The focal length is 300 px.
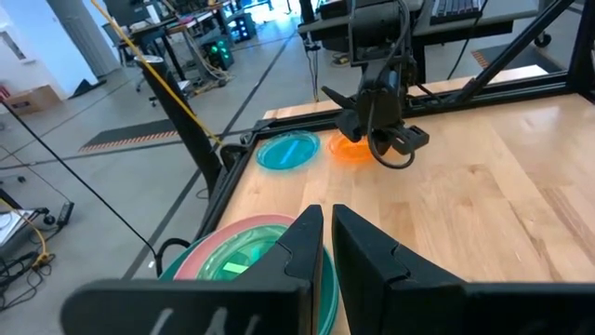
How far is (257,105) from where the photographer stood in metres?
3.722

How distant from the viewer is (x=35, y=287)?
2030 millimetres

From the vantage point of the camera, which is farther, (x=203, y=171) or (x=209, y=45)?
(x=209, y=45)

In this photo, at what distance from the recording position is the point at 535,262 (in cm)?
37.0

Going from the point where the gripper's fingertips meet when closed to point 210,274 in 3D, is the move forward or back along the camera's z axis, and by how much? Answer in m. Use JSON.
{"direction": "forward", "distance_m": 0.303}

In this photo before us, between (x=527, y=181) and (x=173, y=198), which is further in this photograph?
(x=173, y=198)

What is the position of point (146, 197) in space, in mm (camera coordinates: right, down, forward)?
(-1328, 234, 2590)

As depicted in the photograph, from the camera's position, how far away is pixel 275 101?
3657mm

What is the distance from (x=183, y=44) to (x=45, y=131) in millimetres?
2753

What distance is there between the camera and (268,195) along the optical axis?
0.619m

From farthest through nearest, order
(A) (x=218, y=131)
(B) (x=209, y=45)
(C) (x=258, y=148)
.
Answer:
(B) (x=209, y=45) > (A) (x=218, y=131) > (C) (x=258, y=148)

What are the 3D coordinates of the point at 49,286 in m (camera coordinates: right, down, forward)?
(-1.686, 0.777, 2.005)

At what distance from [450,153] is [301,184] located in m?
0.299

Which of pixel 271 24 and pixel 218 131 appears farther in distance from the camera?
pixel 271 24

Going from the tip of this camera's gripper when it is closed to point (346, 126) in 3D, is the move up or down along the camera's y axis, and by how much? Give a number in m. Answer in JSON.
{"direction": "up", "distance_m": 0.096}

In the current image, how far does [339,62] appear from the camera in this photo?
163.98 inches

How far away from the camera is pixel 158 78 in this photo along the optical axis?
51.60 inches

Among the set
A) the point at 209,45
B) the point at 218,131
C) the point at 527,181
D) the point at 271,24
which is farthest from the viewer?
the point at 271,24

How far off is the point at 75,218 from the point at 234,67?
3.699 metres

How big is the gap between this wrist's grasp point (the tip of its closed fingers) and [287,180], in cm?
53.7

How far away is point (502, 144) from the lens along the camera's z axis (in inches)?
22.28

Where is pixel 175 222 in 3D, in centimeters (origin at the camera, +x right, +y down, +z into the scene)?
(-91.7, 38.3, 220.5)

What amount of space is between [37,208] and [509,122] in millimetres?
3451

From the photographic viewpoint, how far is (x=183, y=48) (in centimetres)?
528.8

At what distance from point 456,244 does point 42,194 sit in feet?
13.122

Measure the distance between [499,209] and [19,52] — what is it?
292.51 inches

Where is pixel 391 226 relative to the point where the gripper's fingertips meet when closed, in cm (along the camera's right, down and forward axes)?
(13.5, 6.9, 36.6)
